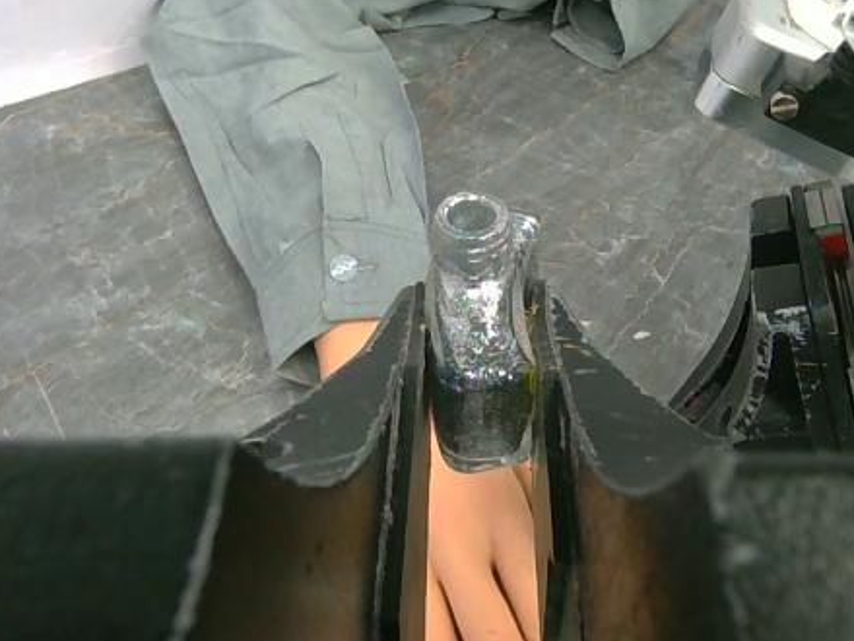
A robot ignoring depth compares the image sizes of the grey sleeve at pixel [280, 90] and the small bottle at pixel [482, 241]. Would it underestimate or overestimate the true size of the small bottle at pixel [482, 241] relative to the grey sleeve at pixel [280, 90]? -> overestimate
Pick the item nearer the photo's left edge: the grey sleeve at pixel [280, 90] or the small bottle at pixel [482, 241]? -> the grey sleeve
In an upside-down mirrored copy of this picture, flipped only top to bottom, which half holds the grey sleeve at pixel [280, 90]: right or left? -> left
